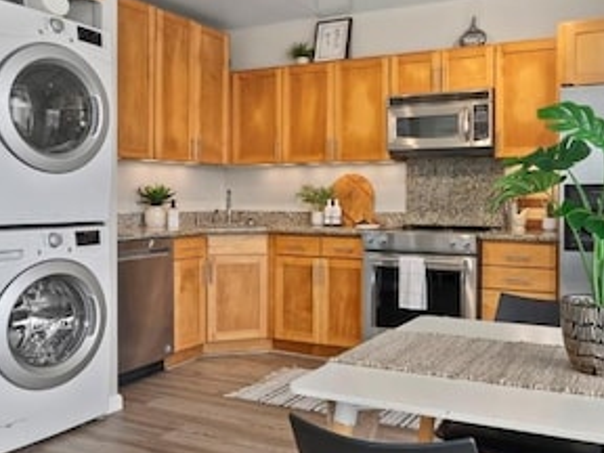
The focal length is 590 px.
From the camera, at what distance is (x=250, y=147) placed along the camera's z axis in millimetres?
4950

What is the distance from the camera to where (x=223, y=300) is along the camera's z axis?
4.41m

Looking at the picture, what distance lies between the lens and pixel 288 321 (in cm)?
442

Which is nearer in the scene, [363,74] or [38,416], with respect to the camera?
[38,416]

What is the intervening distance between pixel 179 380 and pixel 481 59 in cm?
293

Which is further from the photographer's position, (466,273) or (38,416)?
(466,273)

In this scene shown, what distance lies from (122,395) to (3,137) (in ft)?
5.49

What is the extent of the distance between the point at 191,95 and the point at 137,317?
5.73ft

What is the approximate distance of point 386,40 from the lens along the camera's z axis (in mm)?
4607

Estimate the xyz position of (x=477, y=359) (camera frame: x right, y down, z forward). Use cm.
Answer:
(45, 33, 145)

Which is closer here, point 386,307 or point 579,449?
point 579,449

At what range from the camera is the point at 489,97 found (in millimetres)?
3869

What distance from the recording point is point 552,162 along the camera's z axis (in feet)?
4.43

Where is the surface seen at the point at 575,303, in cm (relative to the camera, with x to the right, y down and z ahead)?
(64, 18, 129)

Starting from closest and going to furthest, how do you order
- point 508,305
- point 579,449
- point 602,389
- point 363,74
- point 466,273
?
point 602,389, point 579,449, point 508,305, point 466,273, point 363,74

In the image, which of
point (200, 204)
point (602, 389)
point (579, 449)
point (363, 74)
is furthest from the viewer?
point (200, 204)

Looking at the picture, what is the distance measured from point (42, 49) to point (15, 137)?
16.8 inches

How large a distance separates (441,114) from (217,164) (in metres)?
1.94

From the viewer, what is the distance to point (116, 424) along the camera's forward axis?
3.19m

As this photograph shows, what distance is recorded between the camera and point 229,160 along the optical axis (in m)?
5.03

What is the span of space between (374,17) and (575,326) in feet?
12.7

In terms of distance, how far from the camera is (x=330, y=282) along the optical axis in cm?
424

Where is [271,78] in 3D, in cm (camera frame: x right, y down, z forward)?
(-22, -120, 482)
